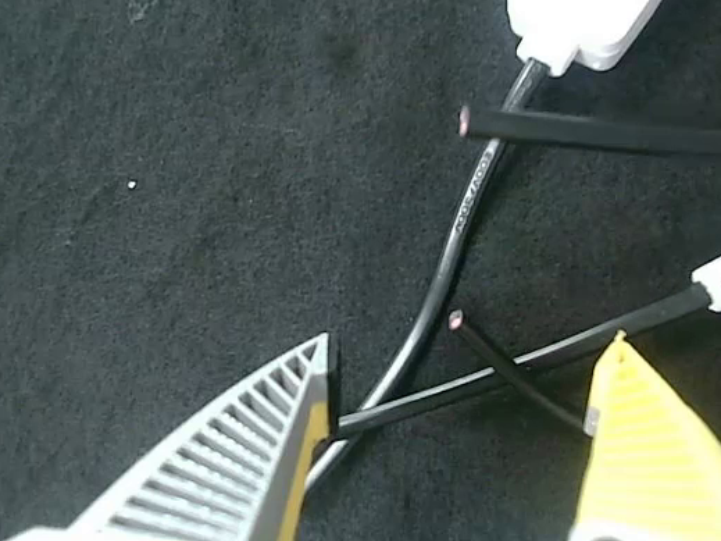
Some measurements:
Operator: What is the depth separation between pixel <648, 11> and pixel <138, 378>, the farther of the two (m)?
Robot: 0.037
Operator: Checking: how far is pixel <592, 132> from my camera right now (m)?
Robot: 0.113
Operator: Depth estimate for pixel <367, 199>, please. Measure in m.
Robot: 0.159
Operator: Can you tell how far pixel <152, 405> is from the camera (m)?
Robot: 0.170
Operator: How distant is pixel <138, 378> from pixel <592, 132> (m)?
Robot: 0.129
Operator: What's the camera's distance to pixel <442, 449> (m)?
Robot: 0.150
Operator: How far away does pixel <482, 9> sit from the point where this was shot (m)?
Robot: 0.155
